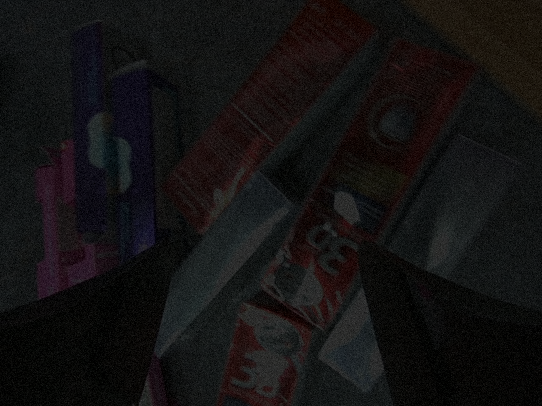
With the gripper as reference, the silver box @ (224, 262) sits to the left.
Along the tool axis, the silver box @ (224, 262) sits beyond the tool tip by 46mm.
